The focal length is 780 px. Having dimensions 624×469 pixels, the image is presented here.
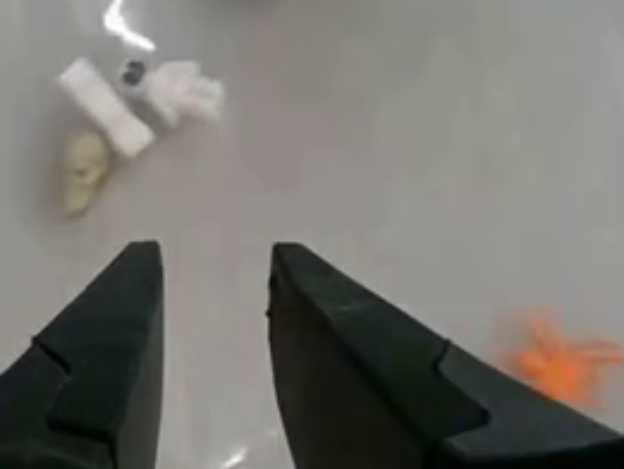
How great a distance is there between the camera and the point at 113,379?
0.068 m

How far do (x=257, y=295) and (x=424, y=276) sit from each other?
0.044 m

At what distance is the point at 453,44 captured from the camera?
0.237m

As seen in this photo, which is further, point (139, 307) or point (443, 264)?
point (443, 264)

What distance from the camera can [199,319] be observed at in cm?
21.7

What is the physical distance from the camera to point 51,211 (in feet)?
0.756

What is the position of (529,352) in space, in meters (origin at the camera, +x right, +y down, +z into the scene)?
(0.052, 0.028, 0.209)

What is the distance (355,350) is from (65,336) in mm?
28

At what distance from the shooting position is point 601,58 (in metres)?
0.232

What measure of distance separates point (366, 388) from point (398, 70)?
0.173 meters

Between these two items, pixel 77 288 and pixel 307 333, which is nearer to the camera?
pixel 307 333

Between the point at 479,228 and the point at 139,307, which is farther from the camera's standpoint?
the point at 479,228

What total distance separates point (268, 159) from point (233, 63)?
35mm

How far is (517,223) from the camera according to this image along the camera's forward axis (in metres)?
0.219

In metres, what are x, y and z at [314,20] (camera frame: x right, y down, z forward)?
(0.000, -0.067, 0.244)

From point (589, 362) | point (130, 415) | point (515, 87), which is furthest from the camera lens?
point (515, 87)

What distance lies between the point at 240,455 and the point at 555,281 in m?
0.091

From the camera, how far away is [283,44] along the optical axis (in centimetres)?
24.2

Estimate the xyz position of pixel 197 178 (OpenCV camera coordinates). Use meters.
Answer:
(-0.034, -0.017, 0.230)

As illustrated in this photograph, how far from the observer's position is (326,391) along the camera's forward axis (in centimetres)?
8.7

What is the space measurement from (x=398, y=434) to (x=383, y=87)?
17.5 cm

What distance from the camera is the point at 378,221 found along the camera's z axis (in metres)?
0.222

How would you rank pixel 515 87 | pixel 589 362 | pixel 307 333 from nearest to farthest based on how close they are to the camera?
pixel 307 333
pixel 589 362
pixel 515 87
